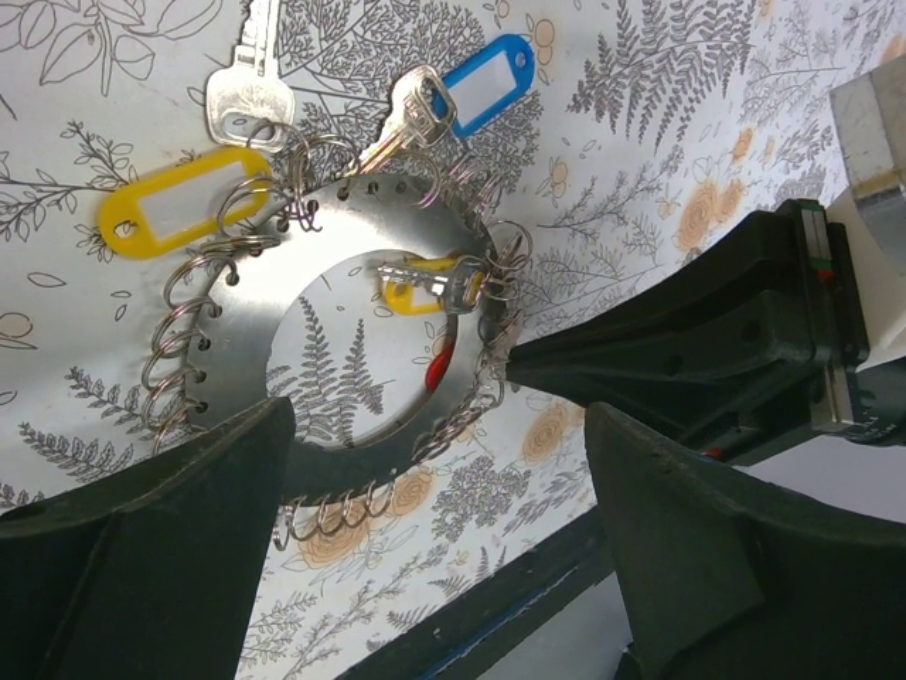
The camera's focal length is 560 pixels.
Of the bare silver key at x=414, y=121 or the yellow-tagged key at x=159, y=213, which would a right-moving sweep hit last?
the bare silver key
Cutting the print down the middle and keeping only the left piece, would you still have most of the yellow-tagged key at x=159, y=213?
yes
